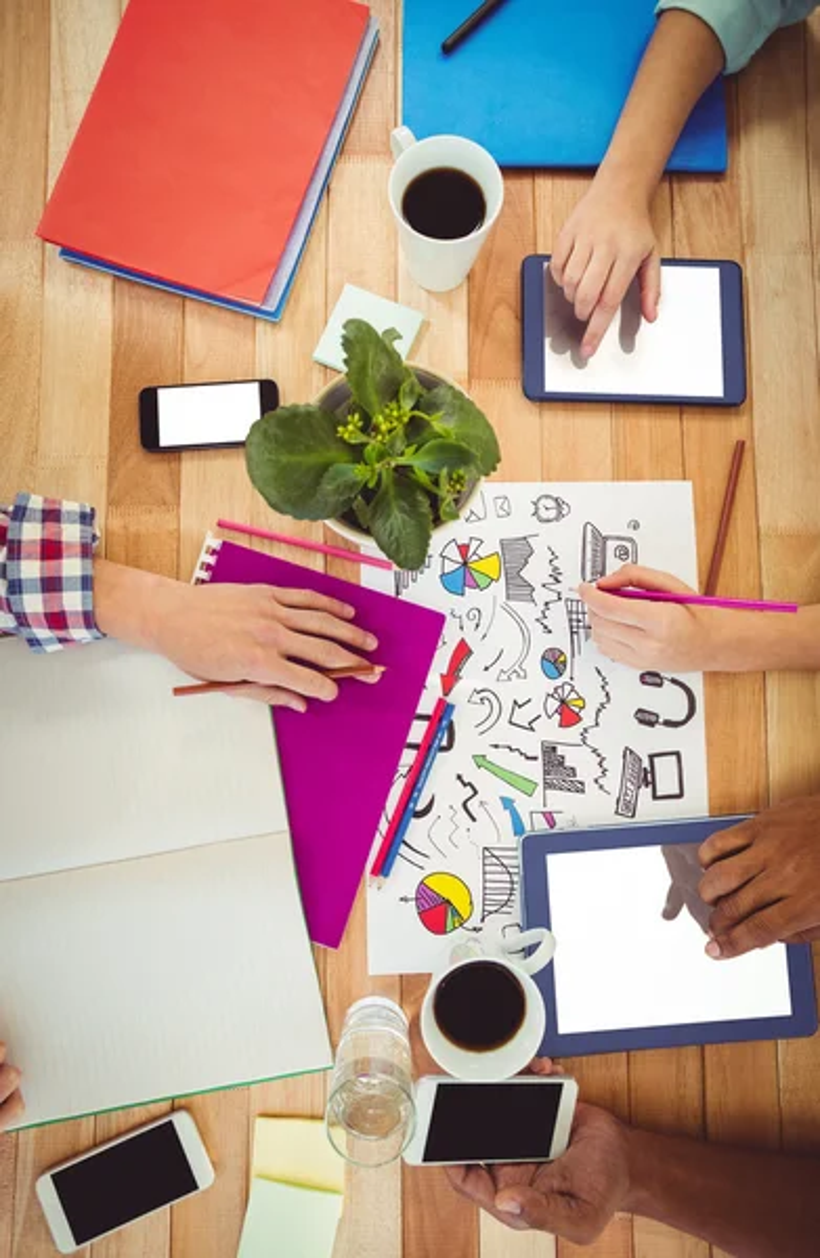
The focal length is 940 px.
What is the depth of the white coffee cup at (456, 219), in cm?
81.2
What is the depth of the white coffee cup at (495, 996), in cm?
80.0
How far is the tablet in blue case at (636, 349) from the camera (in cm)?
91.9
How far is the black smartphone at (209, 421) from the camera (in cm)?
91.2
